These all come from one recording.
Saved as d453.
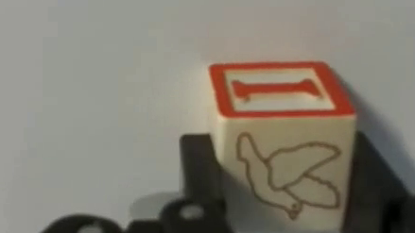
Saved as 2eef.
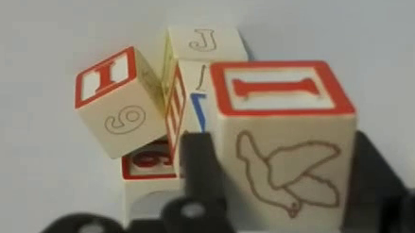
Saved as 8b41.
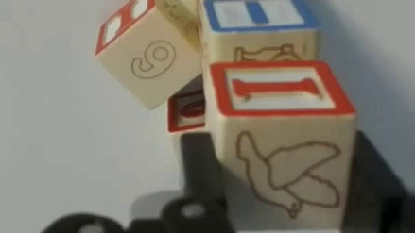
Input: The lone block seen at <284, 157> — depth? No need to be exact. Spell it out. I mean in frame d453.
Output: one hundred forty-eight millimetres
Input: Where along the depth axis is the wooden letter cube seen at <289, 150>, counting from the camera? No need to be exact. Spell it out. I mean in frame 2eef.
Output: one hundred fifty-three millimetres
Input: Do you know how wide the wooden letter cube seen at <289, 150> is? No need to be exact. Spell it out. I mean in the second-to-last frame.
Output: thirty-one millimetres
